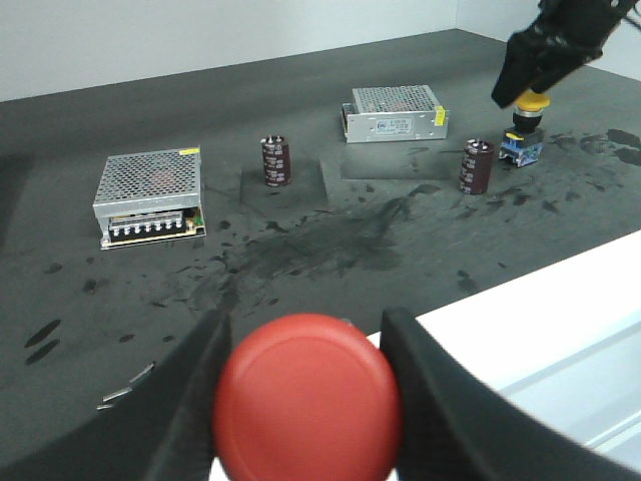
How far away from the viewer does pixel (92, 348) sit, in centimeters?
37 centimeters
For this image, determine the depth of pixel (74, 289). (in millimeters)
422 millimeters
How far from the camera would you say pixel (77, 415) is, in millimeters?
319 millimeters
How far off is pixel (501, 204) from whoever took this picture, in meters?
0.51 meters
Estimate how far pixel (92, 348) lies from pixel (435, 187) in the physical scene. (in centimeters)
37 centimeters
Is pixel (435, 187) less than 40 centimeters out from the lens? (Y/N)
N
